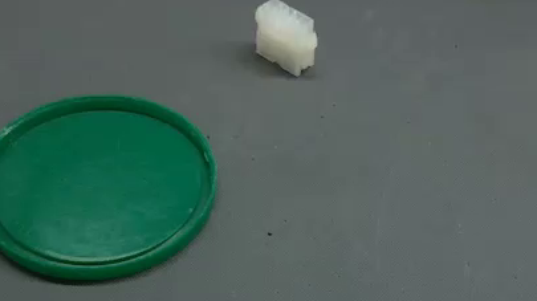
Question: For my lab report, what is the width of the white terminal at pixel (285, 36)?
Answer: 0.030 meters.

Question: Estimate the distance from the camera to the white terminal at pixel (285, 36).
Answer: 0.344 meters.

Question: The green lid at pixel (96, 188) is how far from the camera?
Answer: 0.301 meters.

